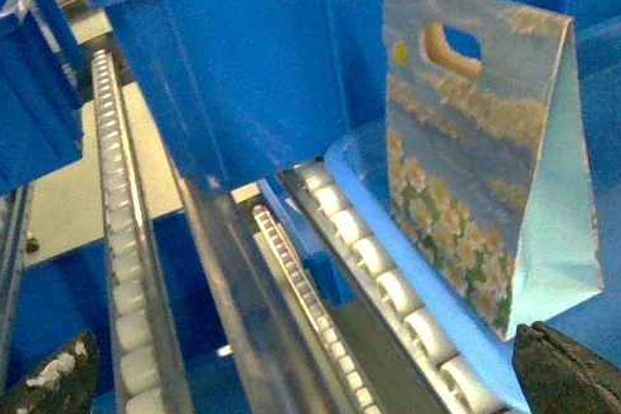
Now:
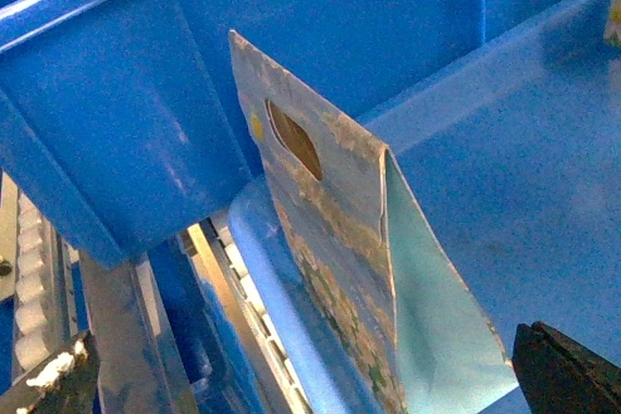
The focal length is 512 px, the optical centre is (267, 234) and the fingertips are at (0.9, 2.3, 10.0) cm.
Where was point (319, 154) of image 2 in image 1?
[484, 50]
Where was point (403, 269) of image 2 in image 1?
[550, 137]
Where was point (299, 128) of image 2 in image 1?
[461, 38]
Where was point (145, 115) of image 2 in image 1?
[275, 56]
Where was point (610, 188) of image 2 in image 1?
out of view
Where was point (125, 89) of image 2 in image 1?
[264, 31]
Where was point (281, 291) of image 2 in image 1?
[382, 217]
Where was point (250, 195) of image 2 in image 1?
[346, 144]
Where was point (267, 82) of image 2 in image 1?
[432, 4]
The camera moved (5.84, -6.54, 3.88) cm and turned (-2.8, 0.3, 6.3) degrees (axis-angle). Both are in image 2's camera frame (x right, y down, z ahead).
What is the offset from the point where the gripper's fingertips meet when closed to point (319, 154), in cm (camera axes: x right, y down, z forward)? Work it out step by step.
In image 1: (484, 50)
Lens distortion: small
With the camera's turn undone = (484, 50) rotated by (2.8, -0.3, -6.3) degrees = (462, -1)
Shift in y = -1 - 154 = -155 px
Pixels from centre = -1 - 234 = -235 px
Depth = (focal length × move down - pixels from centre × move ahead) / shift = (512 × (-6.54) - (-235) × 3.88) / (-155) = (-3348.48 - (-911.8)) / (-155) = -2436.68 / (-155) = 15.7 cm
Right of the camera = (x - centre x) × depth / focal length = (319 - 267) × 15.7 / 512 = 1.6 cm
Down from the camera = (y - centre y) × depth / focal length = (154 - 234) × 15.7 / 512 = -2.5 cm
Offset = (right, down, depth) - fingertips = (1.6, -2.5, 15.7) - (0.9, 2.3, 10.0) = (0.7, -4.8, 5.7) cm
Between the fingers? no
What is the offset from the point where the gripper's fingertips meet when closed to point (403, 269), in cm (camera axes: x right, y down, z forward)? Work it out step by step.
In image 1: (550, 137)
Lens distortion: small
With the camera's turn undone = (550, 137) rotated by (2.8, -0.3, -6.3) degrees = (536, 80)
Shift in y = 80 - 269 = -189 px
Pixels from centre = 80 - 234 = -154 px
Depth = (focal length × move down - pixels from centre × move ahead) / shift = (512 × (-6.54) - (-154) × 3.88) / (-189) = (-3348.48 - (-597.52)) / (-189) = -2750.96 / (-189) = 14.6 cm
Right of the camera = (x - centre x) × depth / focal length = (403 - 267) × 14.6 / 512 = 3.9 cm
Down from the camera = (y - centre y) × depth / focal length = (269 - 234) × 14.6 / 512 = 1.0 cm
Offset = (right, down, depth) - fingertips = (3.9, 1.0, 14.6) - (0.9, 2.3, 10.0) = (3.0, -1.3, 4.6) cm
Between the fingers? no
